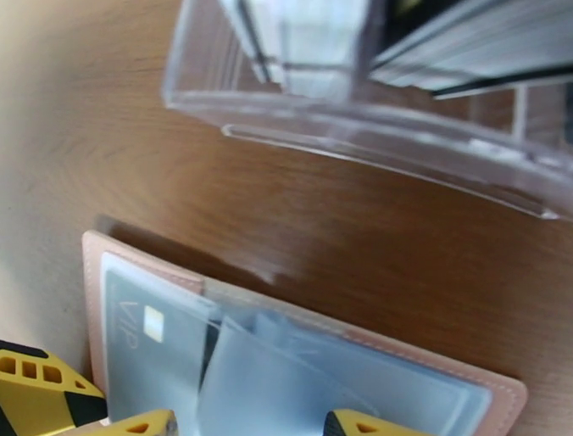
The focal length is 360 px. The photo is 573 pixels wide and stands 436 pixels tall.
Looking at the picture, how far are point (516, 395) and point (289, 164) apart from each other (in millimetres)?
95

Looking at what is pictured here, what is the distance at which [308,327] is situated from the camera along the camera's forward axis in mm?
96

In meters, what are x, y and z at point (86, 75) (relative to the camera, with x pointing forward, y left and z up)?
(0.127, 0.085, 0.064)

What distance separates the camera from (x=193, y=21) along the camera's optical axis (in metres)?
0.104

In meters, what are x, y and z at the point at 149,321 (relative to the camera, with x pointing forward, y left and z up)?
(0.115, 0.048, -0.036)

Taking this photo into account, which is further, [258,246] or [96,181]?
[96,181]

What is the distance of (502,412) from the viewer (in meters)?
0.078

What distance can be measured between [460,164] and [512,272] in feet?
0.101

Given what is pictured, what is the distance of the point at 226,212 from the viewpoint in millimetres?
106

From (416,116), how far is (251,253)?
0.060m

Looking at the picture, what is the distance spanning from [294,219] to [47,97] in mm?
143

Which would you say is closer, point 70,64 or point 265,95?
point 265,95

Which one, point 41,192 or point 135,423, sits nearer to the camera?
point 135,423

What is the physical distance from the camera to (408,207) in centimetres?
8.6

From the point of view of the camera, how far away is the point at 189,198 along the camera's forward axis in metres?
0.111

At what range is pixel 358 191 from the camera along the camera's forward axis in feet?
0.297

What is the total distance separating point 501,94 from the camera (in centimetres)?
7.1
